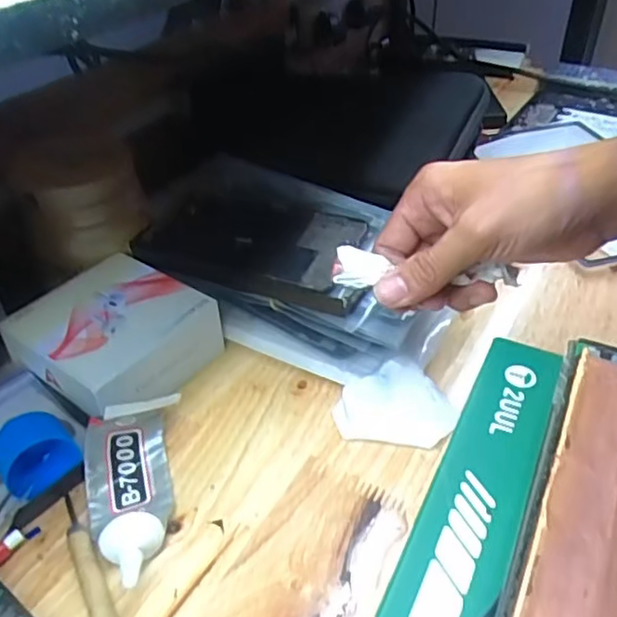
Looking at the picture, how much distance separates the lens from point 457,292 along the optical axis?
1.108 ft

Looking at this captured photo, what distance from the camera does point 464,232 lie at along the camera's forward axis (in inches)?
11.75

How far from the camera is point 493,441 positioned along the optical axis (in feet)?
0.847

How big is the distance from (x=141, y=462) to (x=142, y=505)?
0.028m

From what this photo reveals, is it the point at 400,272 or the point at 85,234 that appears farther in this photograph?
the point at 85,234

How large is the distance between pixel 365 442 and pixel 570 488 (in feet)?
0.618

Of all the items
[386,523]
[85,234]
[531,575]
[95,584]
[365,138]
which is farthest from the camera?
[365,138]

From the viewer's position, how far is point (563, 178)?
0.292 m

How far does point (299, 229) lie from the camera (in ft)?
1.391

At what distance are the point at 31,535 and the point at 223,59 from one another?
430 millimetres

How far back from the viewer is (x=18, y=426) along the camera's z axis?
1.110ft

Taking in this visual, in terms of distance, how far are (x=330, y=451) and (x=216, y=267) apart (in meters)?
0.138

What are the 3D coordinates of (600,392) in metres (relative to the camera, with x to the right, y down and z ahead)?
(0.102, 0.029, 0.217)

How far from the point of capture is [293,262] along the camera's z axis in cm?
40.4

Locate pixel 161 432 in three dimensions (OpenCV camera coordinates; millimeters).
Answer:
(-87, 74, 371)

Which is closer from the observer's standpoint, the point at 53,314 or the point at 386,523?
the point at 386,523

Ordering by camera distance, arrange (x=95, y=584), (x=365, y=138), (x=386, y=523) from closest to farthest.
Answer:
(x=95, y=584)
(x=386, y=523)
(x=365, y=138)

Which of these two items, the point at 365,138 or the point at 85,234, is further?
the point at 365,138

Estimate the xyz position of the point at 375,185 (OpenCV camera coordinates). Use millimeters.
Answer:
(51, -93, 474)

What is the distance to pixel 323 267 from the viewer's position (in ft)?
1.311

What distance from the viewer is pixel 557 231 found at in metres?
0.295

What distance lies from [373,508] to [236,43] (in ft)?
1.406

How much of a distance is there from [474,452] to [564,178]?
0.135 metres
